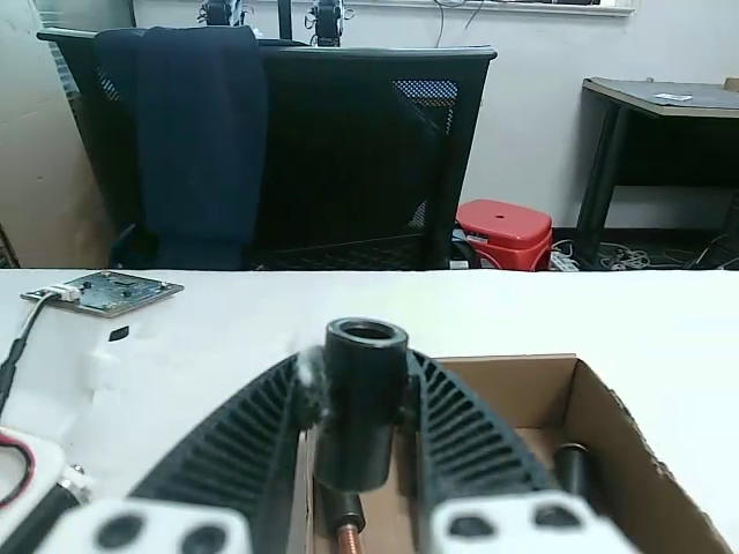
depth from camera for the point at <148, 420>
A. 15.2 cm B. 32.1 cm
B.
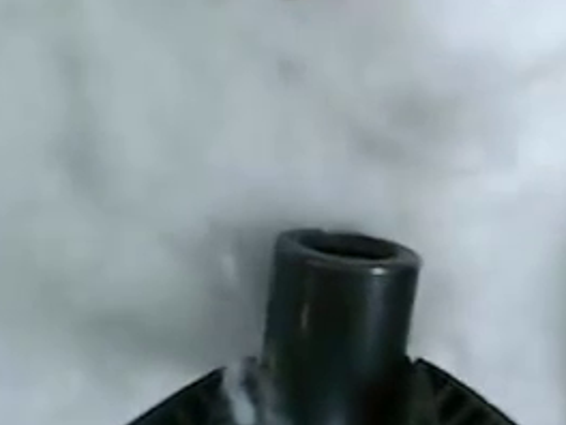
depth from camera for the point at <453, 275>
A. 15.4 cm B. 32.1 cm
A.
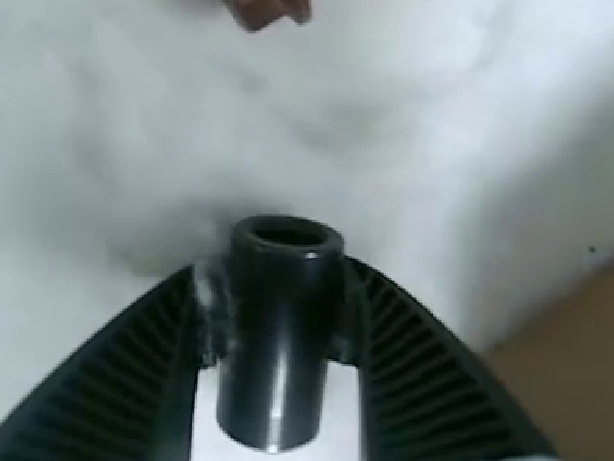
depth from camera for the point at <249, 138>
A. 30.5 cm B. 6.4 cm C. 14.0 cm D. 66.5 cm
C.
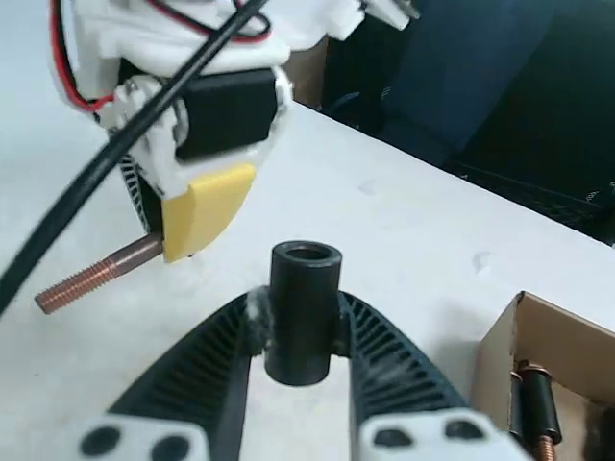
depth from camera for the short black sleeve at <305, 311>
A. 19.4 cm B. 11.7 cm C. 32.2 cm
B.
